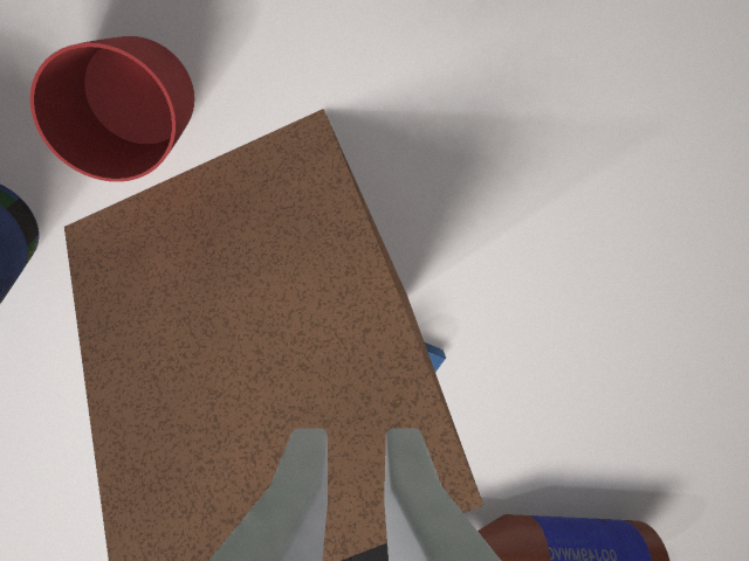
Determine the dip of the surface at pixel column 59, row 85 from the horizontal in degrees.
89 deg

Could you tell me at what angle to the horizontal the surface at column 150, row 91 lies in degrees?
0 deg

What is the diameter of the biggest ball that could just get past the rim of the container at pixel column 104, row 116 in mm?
46 mm

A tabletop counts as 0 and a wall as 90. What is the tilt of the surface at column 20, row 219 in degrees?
84 deg

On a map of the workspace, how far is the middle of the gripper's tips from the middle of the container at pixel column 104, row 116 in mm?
102 mm

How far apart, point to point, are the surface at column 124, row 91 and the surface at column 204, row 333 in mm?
111 mm

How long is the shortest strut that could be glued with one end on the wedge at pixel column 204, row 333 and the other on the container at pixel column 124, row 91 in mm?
16 mm

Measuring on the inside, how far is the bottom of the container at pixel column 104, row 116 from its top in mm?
48 mm

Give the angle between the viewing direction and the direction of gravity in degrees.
29 deg

